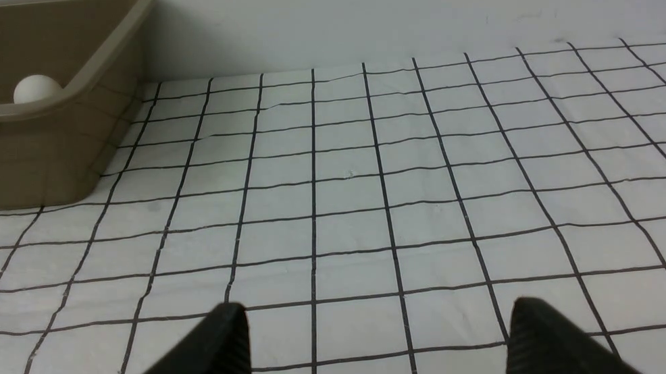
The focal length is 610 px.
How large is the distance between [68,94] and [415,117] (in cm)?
25.0

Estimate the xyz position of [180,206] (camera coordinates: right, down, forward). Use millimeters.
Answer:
(-104, 13, 423)

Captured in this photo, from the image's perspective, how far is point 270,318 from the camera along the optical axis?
12.87 inches

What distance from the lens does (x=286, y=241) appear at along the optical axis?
14.91 inches

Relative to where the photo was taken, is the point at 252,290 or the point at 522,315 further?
the point at 252,290

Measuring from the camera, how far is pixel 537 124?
45.7 centimetres

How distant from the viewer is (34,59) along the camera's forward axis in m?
0.563

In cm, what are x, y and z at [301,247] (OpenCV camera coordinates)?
(-1.9, 3.7, 37.2)

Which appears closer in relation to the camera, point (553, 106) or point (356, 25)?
point (553, 106)

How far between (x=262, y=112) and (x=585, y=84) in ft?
0.887

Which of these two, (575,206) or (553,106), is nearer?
(575,206)

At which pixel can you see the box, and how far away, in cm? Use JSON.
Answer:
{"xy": [13, 154], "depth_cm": 40.1}

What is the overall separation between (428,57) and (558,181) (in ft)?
0.725

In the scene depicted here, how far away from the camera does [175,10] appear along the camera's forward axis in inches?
21.95

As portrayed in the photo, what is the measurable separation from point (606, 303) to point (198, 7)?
421 millimetres

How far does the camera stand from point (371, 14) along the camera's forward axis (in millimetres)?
555

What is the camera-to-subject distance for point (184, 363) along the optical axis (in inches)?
3.59

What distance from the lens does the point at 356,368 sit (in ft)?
0.965
